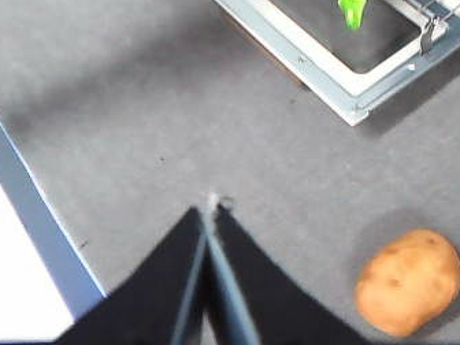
Tell me the distance from the viewpoint to the potato at pixel <410, 282>.

Roughly 0.457 metres from the viewpoint.

Next: overall length of the potato at pixel <410, 282>.

Maybe 0.087 metres.

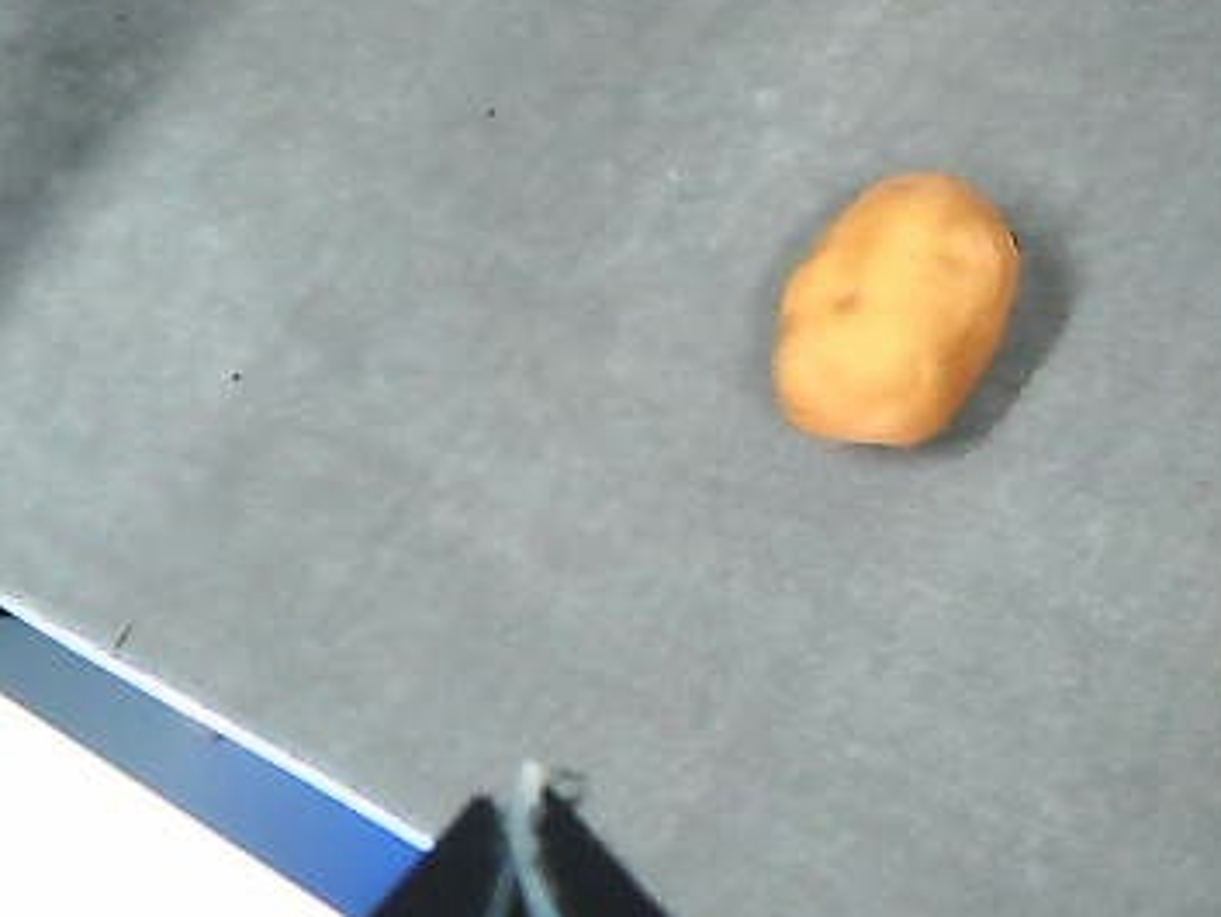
Tell me the distance from the viewpoint to the potato at pixel <897, 302>.

Roughly 0.440 metres from the viewpoint.

